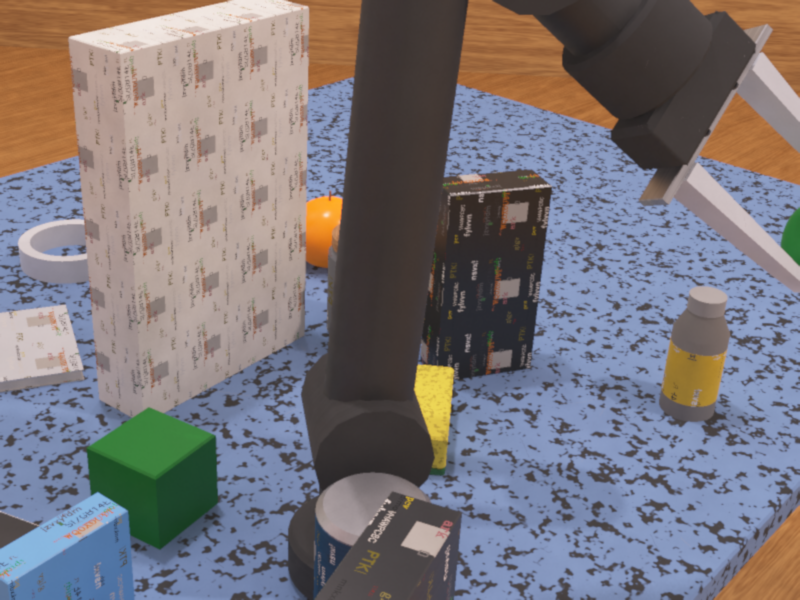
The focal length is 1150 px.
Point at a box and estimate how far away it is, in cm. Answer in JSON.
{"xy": [486, 273], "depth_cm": 94.9}
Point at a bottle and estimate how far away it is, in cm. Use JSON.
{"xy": [696, 357], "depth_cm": 92.3}
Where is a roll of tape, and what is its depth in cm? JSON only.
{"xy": [50, 264], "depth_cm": 110.1}
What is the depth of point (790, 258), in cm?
68.7
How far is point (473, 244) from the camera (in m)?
0.931
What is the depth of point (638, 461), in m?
0.897
